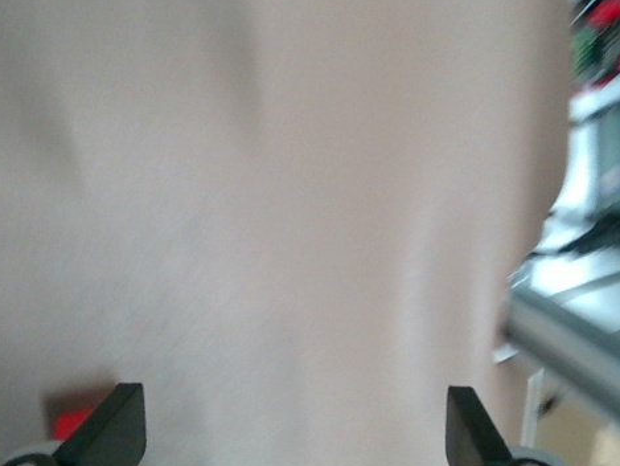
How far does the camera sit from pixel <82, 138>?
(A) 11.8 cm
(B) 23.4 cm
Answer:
(B) 23.4 cm
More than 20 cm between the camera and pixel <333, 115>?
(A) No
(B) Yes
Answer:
(B) Yes
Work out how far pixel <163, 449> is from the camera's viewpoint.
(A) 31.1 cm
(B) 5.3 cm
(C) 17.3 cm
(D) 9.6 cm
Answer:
(A) 31.1 cm
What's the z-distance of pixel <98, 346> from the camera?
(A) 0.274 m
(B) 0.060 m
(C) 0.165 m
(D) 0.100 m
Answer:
(A) 0.274 m
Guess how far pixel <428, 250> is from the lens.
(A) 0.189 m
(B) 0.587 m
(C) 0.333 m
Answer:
(C) 0.333 m
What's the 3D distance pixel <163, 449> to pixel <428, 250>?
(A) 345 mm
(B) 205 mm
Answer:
(B) 205 mm
